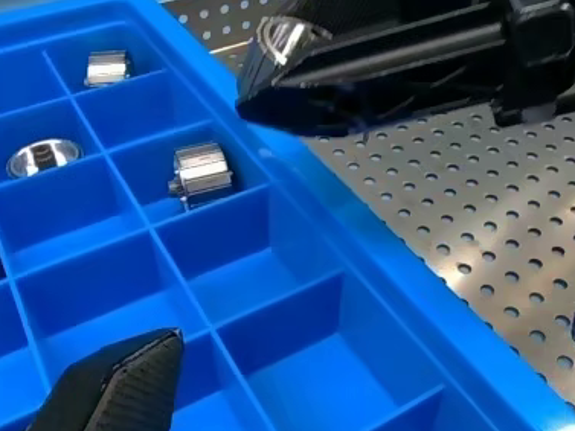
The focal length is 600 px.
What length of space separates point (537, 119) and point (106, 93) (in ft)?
0.706

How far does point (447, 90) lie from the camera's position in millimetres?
144

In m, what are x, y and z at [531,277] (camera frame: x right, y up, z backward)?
(0.110, -0.028, -0.265)

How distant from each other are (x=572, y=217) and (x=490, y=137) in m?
0.072

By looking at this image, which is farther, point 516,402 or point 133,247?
point 133,247

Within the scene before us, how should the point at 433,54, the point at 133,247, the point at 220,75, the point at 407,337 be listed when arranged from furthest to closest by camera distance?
the point at 220,75, the point at 133,247, the point at 407,337, the point at 433,54

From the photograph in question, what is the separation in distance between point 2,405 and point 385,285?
140 millimetres

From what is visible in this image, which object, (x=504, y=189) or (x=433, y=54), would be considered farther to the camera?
(x=504, y=189)

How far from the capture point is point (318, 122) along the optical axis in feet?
0.515

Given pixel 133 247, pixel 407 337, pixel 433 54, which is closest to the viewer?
pixel 433 54

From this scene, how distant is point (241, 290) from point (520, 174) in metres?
0.170

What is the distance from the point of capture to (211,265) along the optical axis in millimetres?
252

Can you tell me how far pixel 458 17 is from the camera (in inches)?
5.46

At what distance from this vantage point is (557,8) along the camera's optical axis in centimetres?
12.7

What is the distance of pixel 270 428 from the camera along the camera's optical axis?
0.165 metres

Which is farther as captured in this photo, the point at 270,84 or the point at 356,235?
the point at 356,235

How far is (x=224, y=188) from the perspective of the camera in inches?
10.39

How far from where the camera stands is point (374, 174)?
31.5 cm

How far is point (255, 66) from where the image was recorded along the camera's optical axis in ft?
0.556

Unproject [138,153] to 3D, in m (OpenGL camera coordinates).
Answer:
(-0.065, 0.027, -0.269)

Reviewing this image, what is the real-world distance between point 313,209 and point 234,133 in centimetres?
6.5

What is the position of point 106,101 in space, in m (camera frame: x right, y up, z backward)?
(-0.088, 0.055, -0.301)

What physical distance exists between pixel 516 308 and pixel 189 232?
5.54 inches
